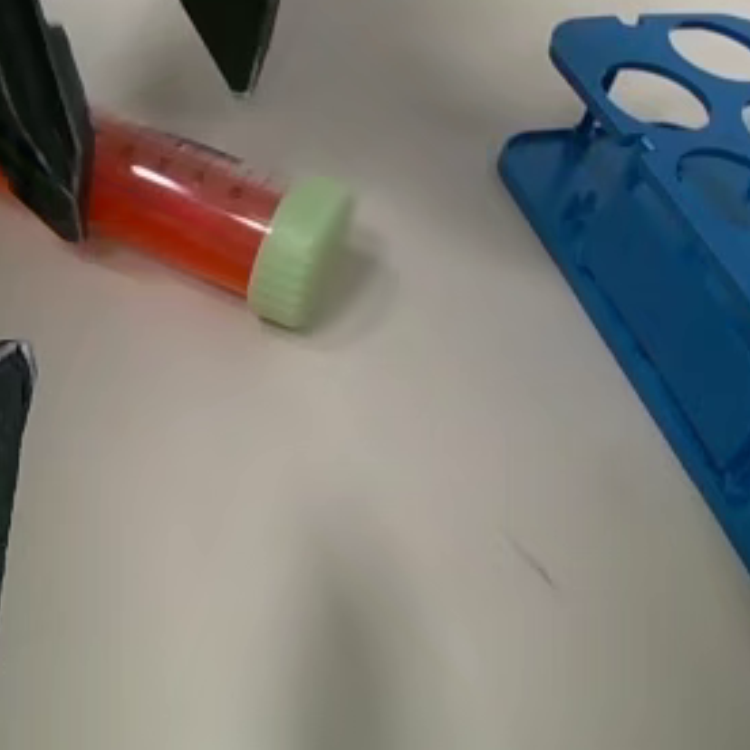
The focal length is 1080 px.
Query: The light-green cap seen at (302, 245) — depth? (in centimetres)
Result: 22.6 cm
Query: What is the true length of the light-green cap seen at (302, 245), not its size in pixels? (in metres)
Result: 0.033 m
